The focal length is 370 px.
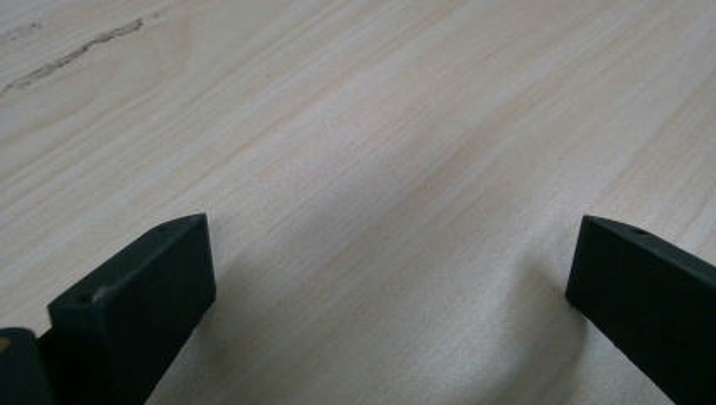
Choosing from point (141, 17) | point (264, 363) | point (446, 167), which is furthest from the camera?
point (141, 17)

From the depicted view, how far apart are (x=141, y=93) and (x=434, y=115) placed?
100mm

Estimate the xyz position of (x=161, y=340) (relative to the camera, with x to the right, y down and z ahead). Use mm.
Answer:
(-35, 25, 65)

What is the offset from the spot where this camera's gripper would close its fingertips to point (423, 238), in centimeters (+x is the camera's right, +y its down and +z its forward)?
(0.8, 0.4, -1.0)

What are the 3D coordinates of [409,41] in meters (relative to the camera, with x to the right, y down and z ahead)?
(0.020, -0.059, 0.134)

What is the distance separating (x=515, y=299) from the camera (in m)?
0.096

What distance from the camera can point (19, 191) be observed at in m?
0.108

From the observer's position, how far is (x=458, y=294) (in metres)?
0.096

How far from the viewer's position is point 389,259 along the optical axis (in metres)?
0.100

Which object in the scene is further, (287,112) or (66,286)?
(287,112)

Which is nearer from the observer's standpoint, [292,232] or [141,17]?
[292,232]

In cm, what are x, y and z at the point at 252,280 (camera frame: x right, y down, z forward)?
(-2.8, 2.1, 9.8)

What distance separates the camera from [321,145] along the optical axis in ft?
0.378

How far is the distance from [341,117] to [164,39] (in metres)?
0.075

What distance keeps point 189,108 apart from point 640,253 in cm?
12.7

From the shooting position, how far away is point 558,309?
0.311ft

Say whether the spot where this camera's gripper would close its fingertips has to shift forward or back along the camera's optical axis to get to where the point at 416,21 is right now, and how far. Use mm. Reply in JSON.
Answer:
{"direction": "forward", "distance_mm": 26}

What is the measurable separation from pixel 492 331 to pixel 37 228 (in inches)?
5.05

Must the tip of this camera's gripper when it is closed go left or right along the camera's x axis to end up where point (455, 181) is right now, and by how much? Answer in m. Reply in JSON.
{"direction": "right", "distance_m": 0.019}

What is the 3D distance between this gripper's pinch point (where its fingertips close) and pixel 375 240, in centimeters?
1.2

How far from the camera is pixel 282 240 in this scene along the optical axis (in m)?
0.102

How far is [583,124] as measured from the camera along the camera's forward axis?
0.119 meters

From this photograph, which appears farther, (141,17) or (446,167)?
(141,17)

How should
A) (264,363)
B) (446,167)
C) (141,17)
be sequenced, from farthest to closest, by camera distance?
(141,17) → (446,167) → (264,363)

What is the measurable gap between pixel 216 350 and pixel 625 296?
9.1 cm

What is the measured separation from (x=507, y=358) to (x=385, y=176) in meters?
0.058

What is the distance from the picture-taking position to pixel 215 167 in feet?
0.367
